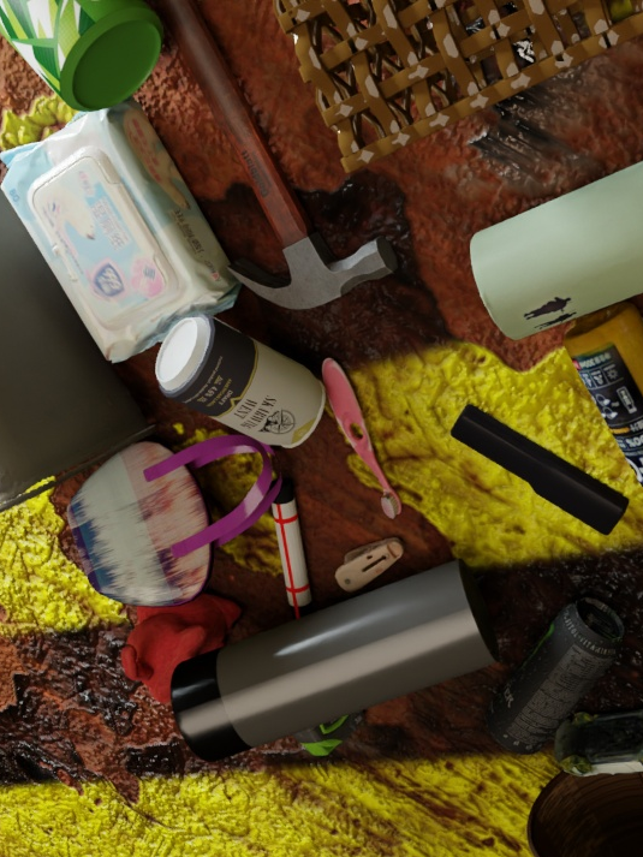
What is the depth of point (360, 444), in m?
0.83
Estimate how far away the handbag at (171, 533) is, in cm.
87.6
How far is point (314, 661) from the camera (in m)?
0.81
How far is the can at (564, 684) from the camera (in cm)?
84.2
